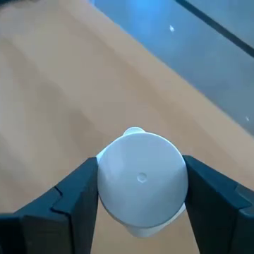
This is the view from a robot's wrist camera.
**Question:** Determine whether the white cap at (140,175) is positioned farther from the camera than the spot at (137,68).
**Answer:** no

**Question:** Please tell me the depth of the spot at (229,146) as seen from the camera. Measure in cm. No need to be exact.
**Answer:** about 24 cm

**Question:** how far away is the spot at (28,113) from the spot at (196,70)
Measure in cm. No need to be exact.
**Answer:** about 144 cm

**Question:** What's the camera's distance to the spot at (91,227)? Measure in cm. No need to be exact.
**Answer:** about 9 cm

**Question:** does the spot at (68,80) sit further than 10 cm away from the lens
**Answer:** yes

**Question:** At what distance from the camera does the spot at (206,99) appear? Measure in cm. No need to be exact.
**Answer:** about 26 cm

